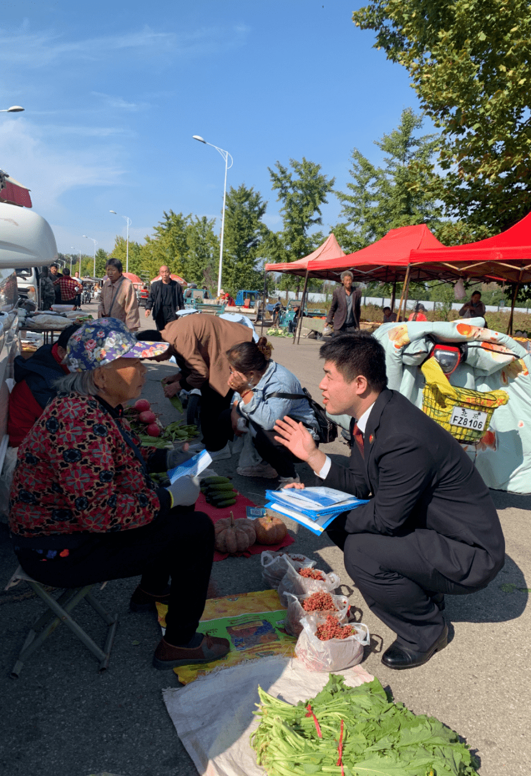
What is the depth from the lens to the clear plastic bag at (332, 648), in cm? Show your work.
Edge pixels: (296, 643), (368, 643)
Real size across the view ~ 36.1 cm
Apparent size = 368 - 296 = 72 px
Focal length ~ 530 px
Depth = focal length * real size / apparent size = 530 * 36.1 / 72 = 265.7 cm
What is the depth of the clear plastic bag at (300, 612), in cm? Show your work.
Edge pixels: (286, 611), (348, 611)
Real size across the view ~ 33.2 cm
Apparent size = 348 - 286 = 62 px
Depth = focal length * real size / apparent size = 530 * 33.2 / 62 = 283.8 cm
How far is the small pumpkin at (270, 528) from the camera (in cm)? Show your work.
Edge pixels: (255, 529), (287, 529)
Real size across the view ~ 24.0 cm
Apparent size = 287 - 255 = 32 px
Depth = focal length * real size / apparent size = 530 * 24.0 / 32 = 397.5 cm
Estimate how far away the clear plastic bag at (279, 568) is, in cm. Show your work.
Edge pixels: (260, 562), (316, 562)
Real size across the view ~ 35.1 cm
Apparent size = 316 - 260 = 56 px
Depth = focal length * real size / apparent size = 530 * 35.1 / 56 = 332.2 cm
